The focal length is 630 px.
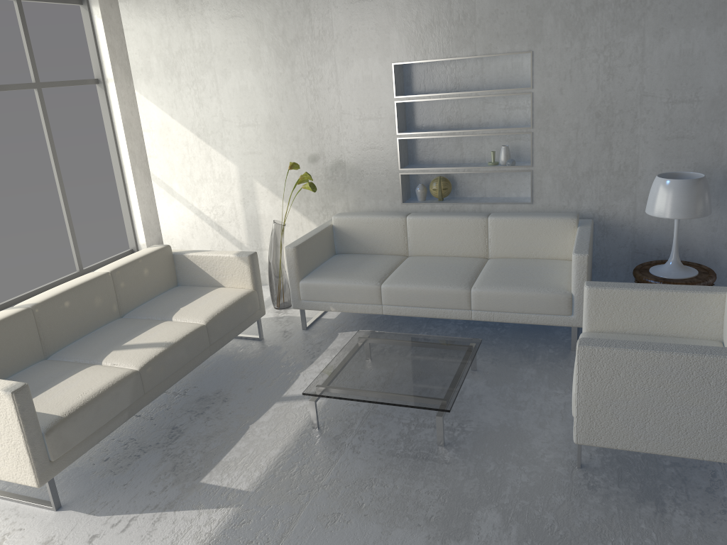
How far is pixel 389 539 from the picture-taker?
2324mm

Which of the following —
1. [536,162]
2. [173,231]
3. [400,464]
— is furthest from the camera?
[173,231]

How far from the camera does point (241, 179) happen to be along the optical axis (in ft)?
16.5

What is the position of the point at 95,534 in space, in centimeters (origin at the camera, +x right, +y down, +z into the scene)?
(-106, 103, 248)

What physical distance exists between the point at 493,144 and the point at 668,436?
2588 mm

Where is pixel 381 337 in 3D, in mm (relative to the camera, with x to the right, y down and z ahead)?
(103, 371, 3596)

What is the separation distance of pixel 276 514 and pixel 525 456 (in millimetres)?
1085

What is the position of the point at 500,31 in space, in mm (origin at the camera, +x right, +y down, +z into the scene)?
(874, -1534, 4007)

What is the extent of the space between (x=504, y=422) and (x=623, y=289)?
837 millimetres

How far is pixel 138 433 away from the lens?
319 cm

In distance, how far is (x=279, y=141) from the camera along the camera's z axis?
480cm

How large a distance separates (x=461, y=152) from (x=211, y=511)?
3019 millimetres

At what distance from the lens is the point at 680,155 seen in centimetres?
387

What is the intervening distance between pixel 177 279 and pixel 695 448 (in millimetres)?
3202

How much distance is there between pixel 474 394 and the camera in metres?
3.28

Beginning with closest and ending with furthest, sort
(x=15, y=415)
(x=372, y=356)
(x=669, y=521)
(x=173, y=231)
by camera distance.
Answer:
(x=669, y=521)
(x=15, y=415)
(x=372, y=356)
(x=173, y=231)

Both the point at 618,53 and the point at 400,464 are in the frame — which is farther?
the point at 618,53

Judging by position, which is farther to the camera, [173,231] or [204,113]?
[173,231]

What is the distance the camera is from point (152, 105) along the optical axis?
5101 millimetres

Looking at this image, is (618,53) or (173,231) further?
(173,231)

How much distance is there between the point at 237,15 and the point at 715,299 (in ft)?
12.0

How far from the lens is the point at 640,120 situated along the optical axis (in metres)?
3.89

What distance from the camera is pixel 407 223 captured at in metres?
4.40
